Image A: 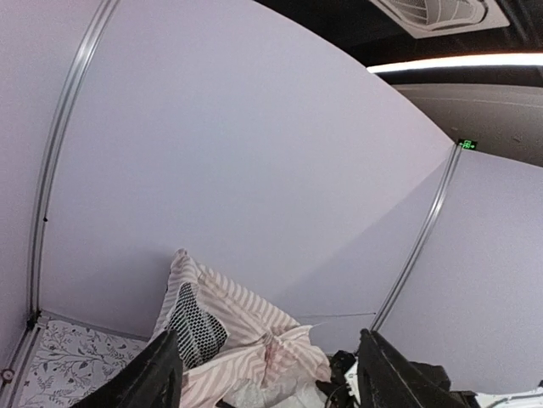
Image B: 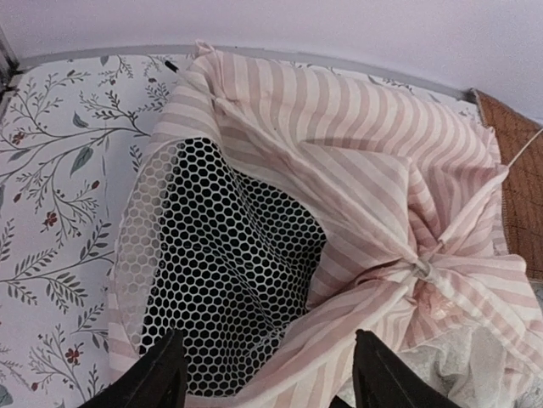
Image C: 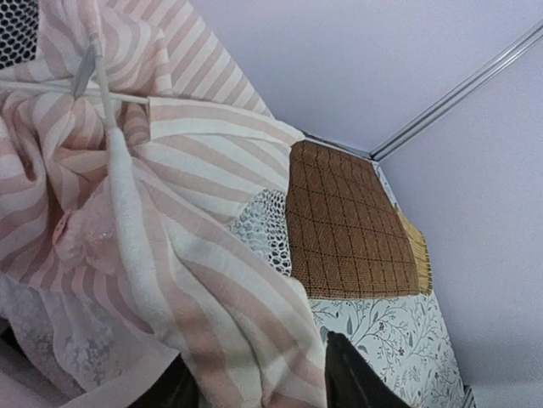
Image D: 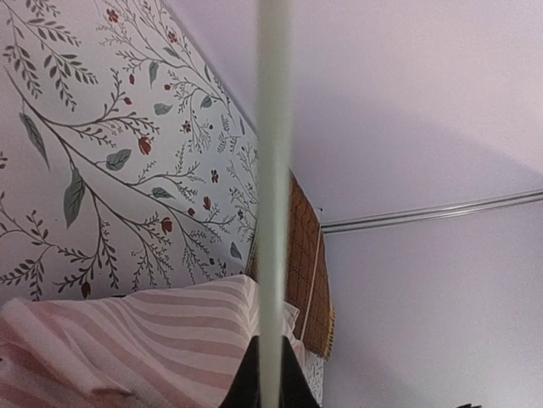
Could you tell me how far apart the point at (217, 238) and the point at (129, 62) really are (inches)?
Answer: Roughly 8.2 inches
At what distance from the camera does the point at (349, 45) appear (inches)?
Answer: Roughly 13.9 inches
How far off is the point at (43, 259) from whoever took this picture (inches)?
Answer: Roughly 5.3 inches
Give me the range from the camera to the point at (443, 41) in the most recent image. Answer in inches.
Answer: Roughly 12.6 inches
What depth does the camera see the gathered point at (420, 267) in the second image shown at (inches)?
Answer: Roughly 6.7 inches
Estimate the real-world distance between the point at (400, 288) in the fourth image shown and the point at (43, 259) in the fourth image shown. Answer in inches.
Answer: Roughly 33.7 inches
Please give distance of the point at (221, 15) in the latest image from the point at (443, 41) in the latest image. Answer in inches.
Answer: Roughly 12.2 inches
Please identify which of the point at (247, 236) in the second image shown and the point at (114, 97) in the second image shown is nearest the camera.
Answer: The point at (247, 236) in the second image shown
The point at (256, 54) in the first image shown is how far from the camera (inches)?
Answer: Roughly 24.6 inches
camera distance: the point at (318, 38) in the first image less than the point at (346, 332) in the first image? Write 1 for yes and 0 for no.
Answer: 1
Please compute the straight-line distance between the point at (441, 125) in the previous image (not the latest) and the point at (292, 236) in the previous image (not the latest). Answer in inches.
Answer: Roughly 22.9 inches
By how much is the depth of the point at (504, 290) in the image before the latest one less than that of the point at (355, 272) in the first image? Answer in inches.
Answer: 16.2 inches
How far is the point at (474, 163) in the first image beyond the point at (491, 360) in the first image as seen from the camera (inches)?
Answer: Roughly 11.1 inches
